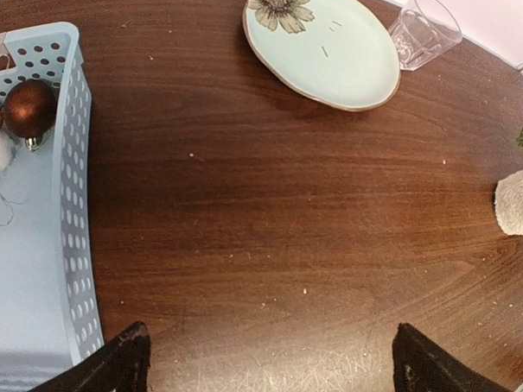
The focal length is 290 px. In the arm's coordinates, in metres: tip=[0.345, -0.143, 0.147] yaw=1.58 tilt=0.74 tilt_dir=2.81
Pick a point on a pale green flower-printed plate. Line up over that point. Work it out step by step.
Pale green flower-printed plate: pixel (324, 44)
Spot straight below the gripper: (221, 302)
Offset right in the picture ≈ 0.098 m
Offset up in the picture ≈ 0.272 m
Picture right, in the arm's axes = (cos(yaw), sin(yaw)) = (cos(1.58), sin(1.58)) = (-0.009, 1.000)
Picture up, in the arm's axes = (-sin(yaw), cos(yaw)) = (-1.000, -0.009)
Move = offset right · picture right + offset up · picture up = 0.098 · (-0.009, 1.000) + 0.272 · (-1.000, -0.009) = (-0.273, 0.096) m
New position = tip + move = (0.345, -0.143) + (-0.273, 0.096) = (0.072, -0.047) m
Distance to move = √((-0.273)² + 0.096²) = 0.289 m
Lined up before the move (within 0.02 m)? 0.289 ≥ 0.02, so no
